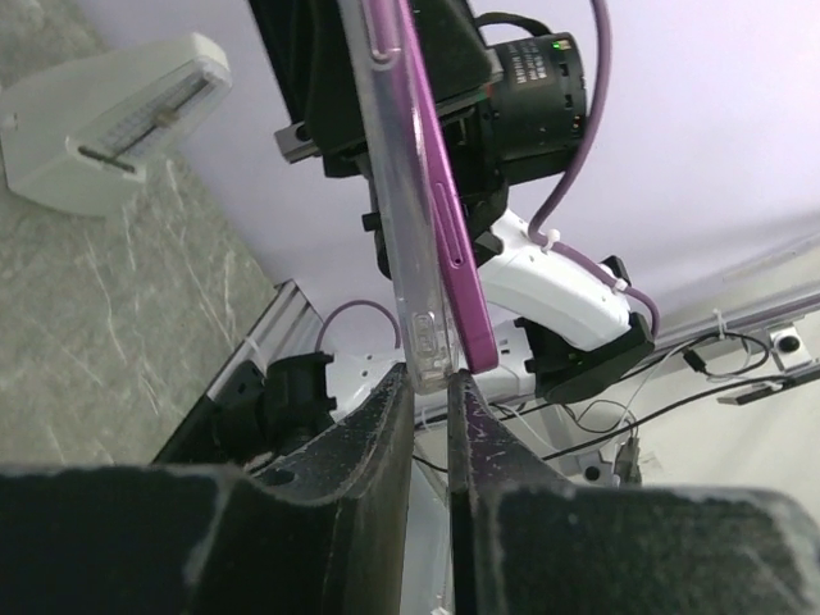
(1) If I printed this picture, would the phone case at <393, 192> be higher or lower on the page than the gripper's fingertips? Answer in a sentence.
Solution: In the picture, the phone case at <393, 192> appears higher than the gripper's fingertips.
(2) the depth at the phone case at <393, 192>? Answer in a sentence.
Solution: It's roughly 120 mm from the lens.
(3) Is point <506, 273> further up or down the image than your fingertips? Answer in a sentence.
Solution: In the image, point <506, 273> appears further up.
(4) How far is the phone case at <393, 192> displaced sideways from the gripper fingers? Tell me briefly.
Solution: About 7 mm to the left.
